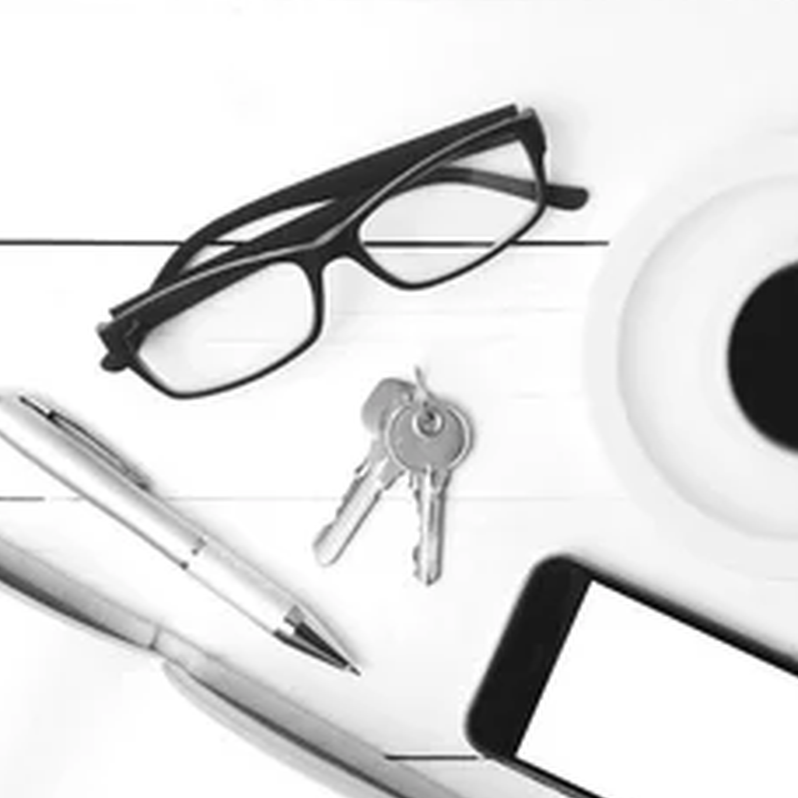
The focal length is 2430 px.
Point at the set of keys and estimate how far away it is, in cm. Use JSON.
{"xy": [404, 456], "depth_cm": 72.9}
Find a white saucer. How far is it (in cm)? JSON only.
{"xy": [691, 344], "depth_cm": 70.6}
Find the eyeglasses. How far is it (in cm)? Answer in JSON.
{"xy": [323, 229], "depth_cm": 72.3}
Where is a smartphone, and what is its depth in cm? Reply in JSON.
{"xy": [701, 736], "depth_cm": 72.5}
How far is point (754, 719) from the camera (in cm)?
72.6
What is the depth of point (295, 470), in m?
0.740
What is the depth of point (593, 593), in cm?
73.0
